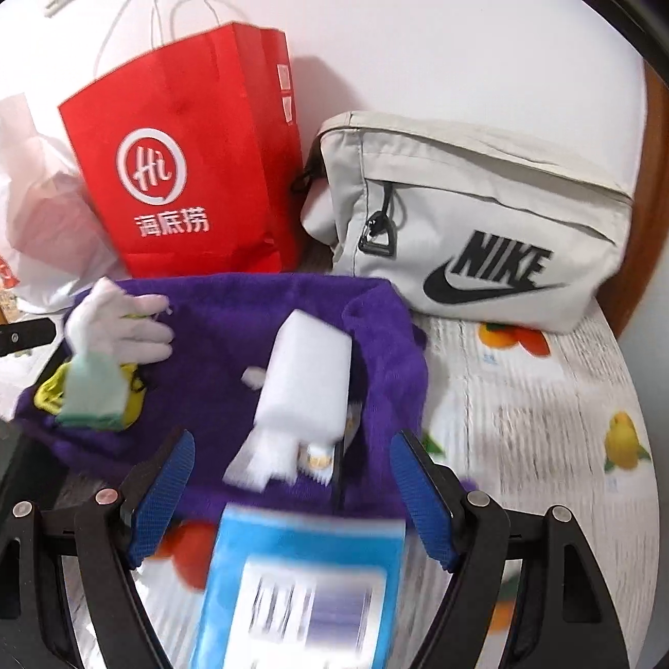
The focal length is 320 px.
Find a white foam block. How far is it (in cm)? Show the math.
Location: (307, 386)
Opposite edges: (267, 367), (348, 388)
Size in the image = sqrt((348 - 267)^2 + (388 - 367)^2) = 84 px
Actual size: about 5.4 cm
Distance = focal length * actual size / size in the image = 320 * 5.4 / 84 = 20.6 cm
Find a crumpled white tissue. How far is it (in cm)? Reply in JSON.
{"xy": [261, 463], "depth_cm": 19.4}
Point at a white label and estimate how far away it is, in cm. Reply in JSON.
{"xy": [307, 587], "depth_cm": 10.9}
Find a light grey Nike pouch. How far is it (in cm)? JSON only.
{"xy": [482, 222], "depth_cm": 20.5}
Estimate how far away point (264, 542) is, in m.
0.125
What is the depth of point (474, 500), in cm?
6.8
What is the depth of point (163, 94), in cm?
18.8
